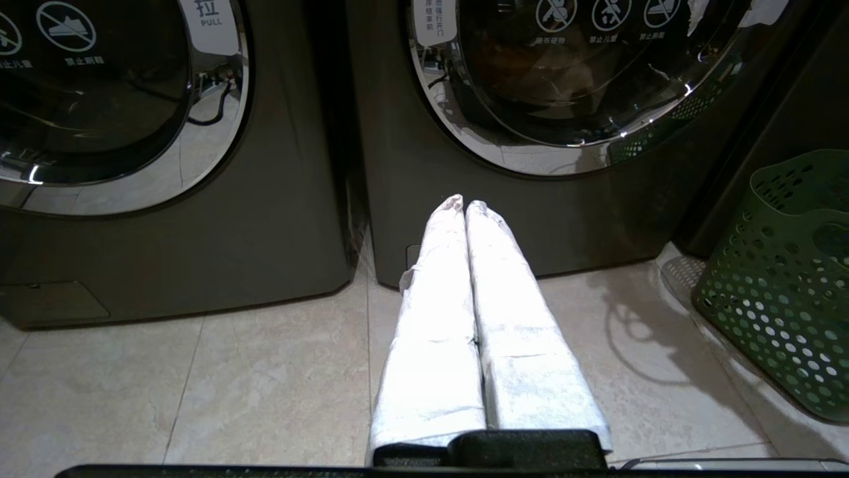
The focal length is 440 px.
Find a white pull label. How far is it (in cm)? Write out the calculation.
Location: (438, 27)
Edge pixels: (414, 23), (456, 21)
Size in the image = √((456 - 414)² + (23 - 21)²) = 42 px
Actual size ≈ 5.3 cm
Depth = focal length × actual size / size in the image = 440 × 5.3 / 42 = 55.5 cm
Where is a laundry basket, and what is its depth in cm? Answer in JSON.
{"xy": [771, 294], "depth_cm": 72.6}
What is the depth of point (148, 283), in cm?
80.1
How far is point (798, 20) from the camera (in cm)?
65.1
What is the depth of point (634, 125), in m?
0.704
